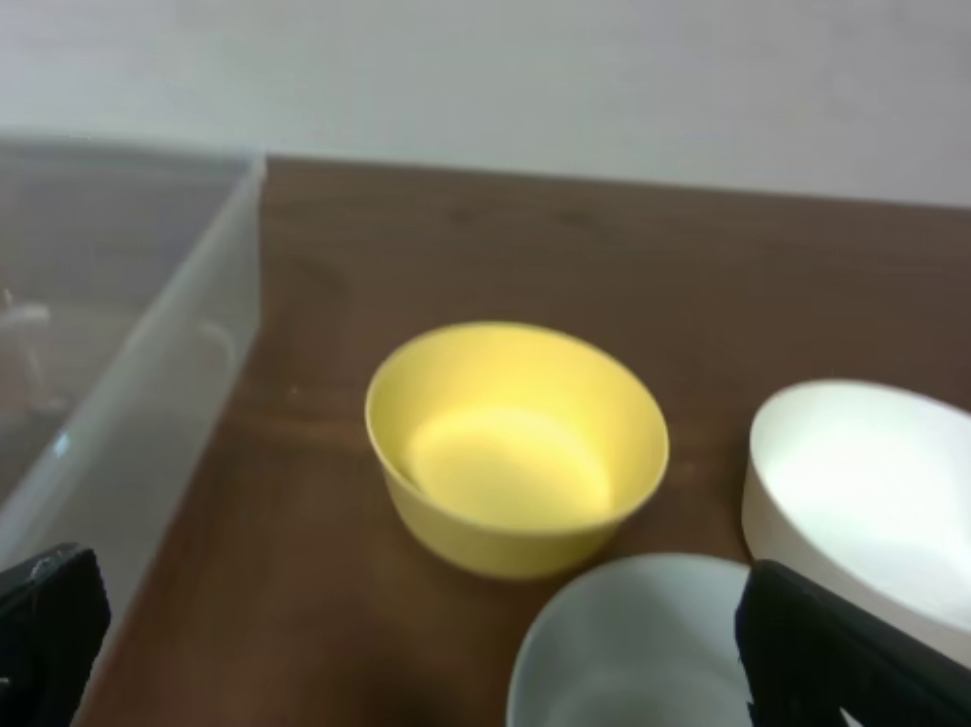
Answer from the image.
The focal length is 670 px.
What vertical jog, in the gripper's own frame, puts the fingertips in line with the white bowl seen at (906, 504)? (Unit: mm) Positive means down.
102
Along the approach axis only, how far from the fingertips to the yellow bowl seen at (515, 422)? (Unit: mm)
210
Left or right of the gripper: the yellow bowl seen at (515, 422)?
right
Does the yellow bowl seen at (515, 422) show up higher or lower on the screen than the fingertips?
higher
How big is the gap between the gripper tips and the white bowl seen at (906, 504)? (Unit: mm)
287
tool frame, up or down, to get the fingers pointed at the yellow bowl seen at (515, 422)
down
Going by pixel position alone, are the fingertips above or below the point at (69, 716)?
above
